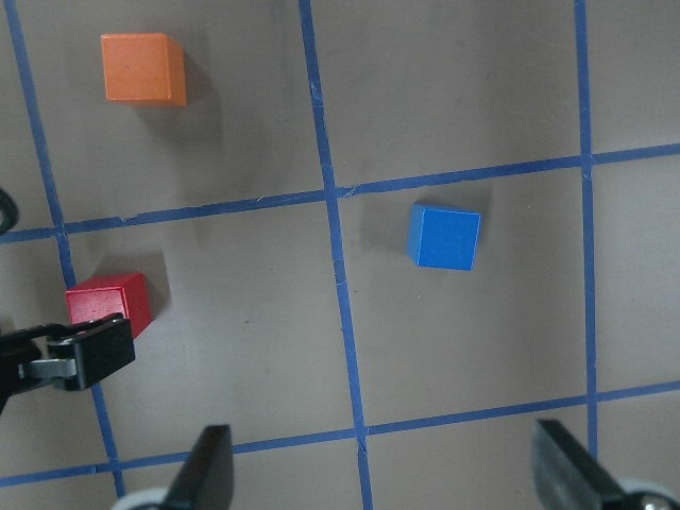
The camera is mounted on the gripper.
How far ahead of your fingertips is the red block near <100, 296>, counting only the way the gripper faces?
24.6 centimeters.

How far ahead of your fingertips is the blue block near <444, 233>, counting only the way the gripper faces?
25.8 centimeters.

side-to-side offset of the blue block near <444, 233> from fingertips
Right 7.2 centimeters.

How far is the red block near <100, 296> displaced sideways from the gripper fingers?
Left 21.1 centimeters.

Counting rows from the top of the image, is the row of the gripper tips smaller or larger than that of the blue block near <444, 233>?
Larger.

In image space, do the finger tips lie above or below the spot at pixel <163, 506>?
Above.

